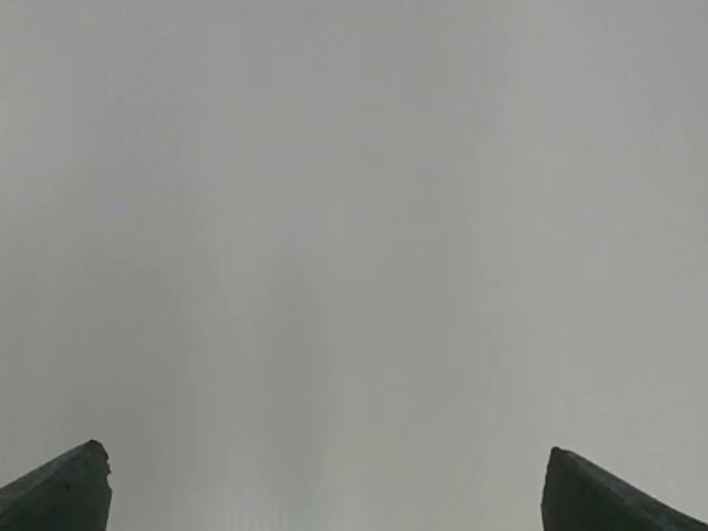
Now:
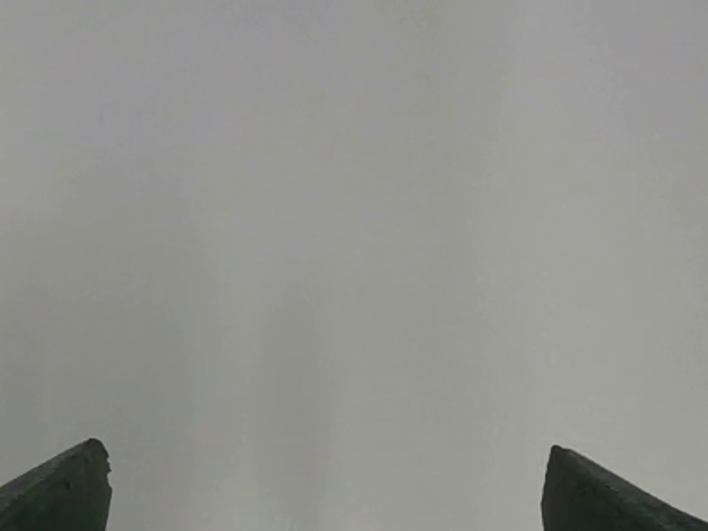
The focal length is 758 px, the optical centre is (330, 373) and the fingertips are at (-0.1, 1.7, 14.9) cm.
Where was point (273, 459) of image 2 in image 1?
[267, 454]
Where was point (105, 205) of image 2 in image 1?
[102, 197]
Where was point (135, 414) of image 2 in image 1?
[132, 407]
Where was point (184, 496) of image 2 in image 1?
[179, 490]
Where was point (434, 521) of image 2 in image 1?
[427, 516]
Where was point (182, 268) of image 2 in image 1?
[178, 261]
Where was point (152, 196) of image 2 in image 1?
[149, 189]
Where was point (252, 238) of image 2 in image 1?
[248, 231]
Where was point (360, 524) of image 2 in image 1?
[353, 521]
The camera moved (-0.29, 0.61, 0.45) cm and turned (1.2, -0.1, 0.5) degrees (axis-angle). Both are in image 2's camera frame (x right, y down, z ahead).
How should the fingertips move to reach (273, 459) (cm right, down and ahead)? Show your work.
Match in image 1: (267, 454)
Lens distortion: small
Without the rotation = (267, 454) rotated by (-1.2, 0.1, -0.5) degrees = (269, 471)
Parallax in y = 471 - 459 = 12 px
Pixels from centre = 471 - 373 = 98 px
Depth = (focal length × move down - pixels from centre × move ahead) / parallax = (758 × 0.61 - 98 × 0.45) / 12 = (462.38 - 44.1) / 12 = 418.28 / 12 = 34.9 cm
Right of the camera = (x - centre x) × depth / focal length = (273 - 330) × 34.9 / 758 = -2.6 cm
Down from the camera = (y - centre y) × depth / focal length = (459 - 373) × 34.9 / 758 = 4.0 cm
From the fingertips = (right, down, depth) - fingertips = (-2.6, 4.0, 34.9) - (-0.1, 1.7, 14.9) = (-2.5, 2.3, 20.0) cm
Would closing now pinch that exact spot? no
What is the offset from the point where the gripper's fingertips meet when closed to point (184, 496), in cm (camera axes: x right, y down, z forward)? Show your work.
Match in image 1: (179, 490)
Lens distortion: small
Without the rotation = (179, 490) rotated by (-1.2, 0.1, -0.5) degrees = (181, 508)
Parallax in y = 508 - 496 = 12 px
Pixels from centre = 508 - 373 = 135 px
Depth = (focal length × move down - pixels from centre × move ahead) / parallax = (758 × 0.61 - 135 × 0.45) / 12 = (462.38 - 60.75) / 12 = 401.63 / 12 = 33.5 cm
Right of the camera = (x - centre x) × depth / focal length = (184 - 330) × 33.5 / 758 = -6.5 cm
Down from the camera = (y - centre y) × depth / focal length = (496 - 373) × 33.5 / 758 = 5.4 cm
From the fingertips = (right, down, depth) - fingertips = (-6.5, 5.4, 33.5) - (-0.1, 1.7, 14.9) = (-6.4, 3.7, 18.6) cm
Would closing now pinch that exact spot? no
